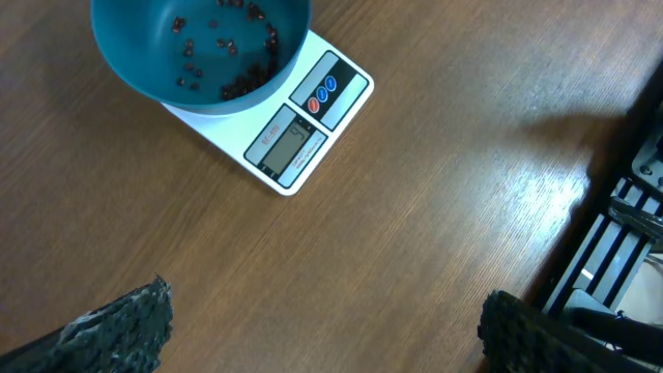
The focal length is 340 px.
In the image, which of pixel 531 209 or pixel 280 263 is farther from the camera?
pixel 531 209

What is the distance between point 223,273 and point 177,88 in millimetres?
180

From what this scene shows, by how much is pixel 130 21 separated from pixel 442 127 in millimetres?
311

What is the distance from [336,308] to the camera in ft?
1.07

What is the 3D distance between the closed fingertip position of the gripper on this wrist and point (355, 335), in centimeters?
25.5

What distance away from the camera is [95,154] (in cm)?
33.9

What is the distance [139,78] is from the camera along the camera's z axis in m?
0.28

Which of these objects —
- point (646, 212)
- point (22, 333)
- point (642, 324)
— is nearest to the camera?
point (642, 324)

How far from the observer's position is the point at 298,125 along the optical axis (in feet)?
1.09

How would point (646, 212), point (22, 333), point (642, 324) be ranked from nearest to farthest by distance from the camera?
point (642, 324), point (22, 333), point (646, 212)

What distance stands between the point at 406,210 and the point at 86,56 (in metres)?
0.38

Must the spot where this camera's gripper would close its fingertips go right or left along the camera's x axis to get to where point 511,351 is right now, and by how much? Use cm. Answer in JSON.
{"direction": "right", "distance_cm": 4.7}

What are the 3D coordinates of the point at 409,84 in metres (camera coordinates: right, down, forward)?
(0.084, -0.112, 0.366)

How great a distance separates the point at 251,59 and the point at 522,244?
0.33 metres

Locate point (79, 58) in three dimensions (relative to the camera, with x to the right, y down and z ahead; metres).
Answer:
(-0.269, -0.137, 0.353)

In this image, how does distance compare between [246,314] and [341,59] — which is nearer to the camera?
[246,314]

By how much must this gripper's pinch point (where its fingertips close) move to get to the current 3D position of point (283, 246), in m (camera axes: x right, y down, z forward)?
(-0.048, 0.025, 0.239)

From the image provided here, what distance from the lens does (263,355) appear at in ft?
1.04

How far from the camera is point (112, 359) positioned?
72 mm

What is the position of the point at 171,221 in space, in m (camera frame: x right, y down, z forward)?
(-0.159, 0.034, 0.332)

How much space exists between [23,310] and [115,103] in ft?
0.71

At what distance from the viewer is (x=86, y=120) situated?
13.51 inches

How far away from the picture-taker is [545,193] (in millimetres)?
355

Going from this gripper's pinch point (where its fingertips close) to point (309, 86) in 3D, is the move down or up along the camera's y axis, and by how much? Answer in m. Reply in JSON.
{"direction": "up", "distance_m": 0.135}

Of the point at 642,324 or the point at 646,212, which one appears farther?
the point at 646,212

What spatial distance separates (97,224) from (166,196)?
71 millimetres

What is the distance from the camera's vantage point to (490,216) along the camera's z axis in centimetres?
34.9
